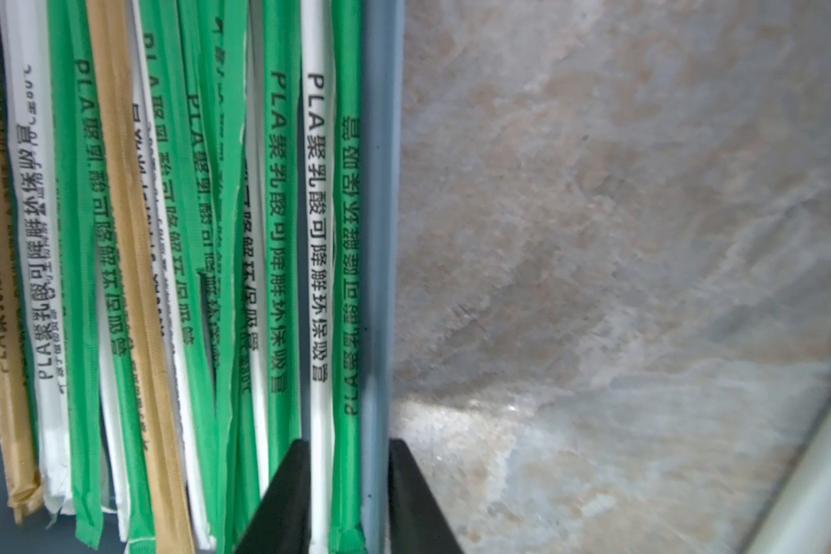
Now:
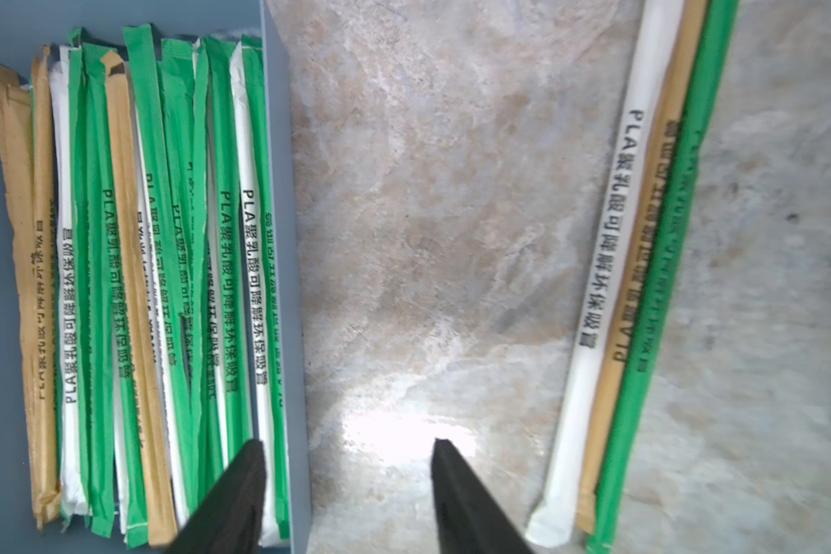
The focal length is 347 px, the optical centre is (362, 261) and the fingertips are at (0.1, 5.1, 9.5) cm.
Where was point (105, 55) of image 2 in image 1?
out of view
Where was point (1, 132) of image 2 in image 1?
out of view
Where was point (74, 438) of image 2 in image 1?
[54, 424]
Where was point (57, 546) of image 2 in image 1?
[40, 550]
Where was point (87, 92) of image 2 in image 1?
out of view
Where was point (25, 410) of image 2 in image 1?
out of view
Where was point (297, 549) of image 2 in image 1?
out of view
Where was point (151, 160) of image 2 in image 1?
[151, 10]
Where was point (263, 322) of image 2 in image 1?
[327, 292]
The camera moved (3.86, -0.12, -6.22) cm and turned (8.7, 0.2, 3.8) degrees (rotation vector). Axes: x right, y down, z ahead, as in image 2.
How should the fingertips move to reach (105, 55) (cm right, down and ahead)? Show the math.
In image 1: out of view, so can't triangulate
Estimated depth ~ 17.3 cm
Right of the camera ~ -12.8 cm
Down from the camera ~ -9.6 cm
Offset = (right, down, depth) - fingertips = (-12.8, -9.6, 17.3) - (0.1, 5.1, 9.5) = (-12.9, -14.7, 7.8) cm
Would the fingertips close on that exact spot? no
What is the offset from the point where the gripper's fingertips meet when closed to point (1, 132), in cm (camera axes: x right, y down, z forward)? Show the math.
In image 1: out of view, so can't triangulate
Estimated depth ~ 19.0 cm
Right of the camera ~ -19.8 cm
Down from the camera ~ -6.6 cm
Offset = (right, down, depth) - fingertips = (-19.8, -6.6, 19.0) - (0.1, 5.1, 9.5) = (-19.9, -11.7, 9.5) cm
Would the fingertips close on that exact spot? no
